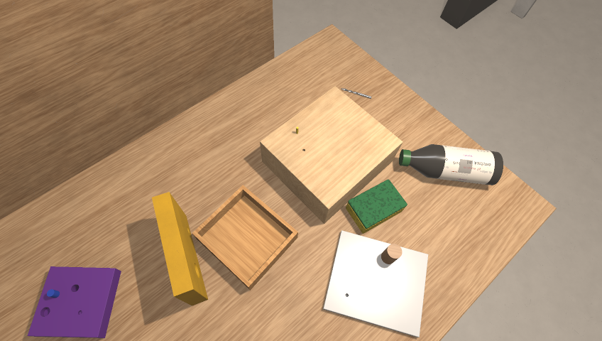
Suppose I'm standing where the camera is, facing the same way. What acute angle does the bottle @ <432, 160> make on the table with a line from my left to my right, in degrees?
Roughly 7°
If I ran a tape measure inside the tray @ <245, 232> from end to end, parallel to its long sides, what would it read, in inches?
Roughly 4.4 inches
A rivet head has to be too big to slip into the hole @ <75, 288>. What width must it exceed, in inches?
Roughly 0.4 inches
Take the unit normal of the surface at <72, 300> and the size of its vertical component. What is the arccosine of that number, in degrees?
Roughly 0°
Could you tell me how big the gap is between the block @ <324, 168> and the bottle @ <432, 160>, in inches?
Roughly 0.3 inches
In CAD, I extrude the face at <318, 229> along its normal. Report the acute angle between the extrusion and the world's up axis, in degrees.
Roughly 0°
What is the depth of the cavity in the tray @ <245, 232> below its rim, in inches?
Roughly 1.0 inches
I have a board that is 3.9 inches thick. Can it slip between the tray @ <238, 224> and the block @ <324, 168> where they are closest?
No
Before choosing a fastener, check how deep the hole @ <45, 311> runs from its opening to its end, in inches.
Roughly 0.3 inches
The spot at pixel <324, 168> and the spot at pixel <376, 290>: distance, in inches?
Roughly 8.2 inches
